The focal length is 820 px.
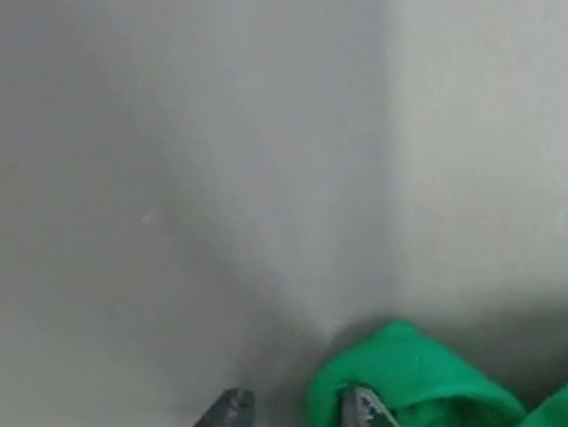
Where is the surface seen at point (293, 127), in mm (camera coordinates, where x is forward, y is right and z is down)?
(131, 1, -13)

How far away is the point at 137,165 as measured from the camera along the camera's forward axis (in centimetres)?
13.1

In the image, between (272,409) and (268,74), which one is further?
(272,409)

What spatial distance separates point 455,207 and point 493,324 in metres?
0.025

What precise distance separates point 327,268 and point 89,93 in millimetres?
48

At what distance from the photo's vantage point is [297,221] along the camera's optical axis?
0.451 feet

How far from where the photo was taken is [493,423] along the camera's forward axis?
0.476 ft

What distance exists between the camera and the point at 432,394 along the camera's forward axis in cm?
14.0

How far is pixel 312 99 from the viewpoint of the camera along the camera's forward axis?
0.427 feet

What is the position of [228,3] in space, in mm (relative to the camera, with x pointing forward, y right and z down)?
(123, -8, -30)

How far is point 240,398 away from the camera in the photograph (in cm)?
13.5

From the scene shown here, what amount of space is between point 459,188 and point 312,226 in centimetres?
2.5

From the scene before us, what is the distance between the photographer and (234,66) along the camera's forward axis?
0.416 ft

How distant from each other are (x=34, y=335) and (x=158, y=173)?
0.120 ft

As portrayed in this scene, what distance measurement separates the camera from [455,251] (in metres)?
0.143

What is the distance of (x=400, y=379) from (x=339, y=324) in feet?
0.048

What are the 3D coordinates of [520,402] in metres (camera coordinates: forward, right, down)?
(0.157, 0.046, 0.037)

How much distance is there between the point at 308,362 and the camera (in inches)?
5.84
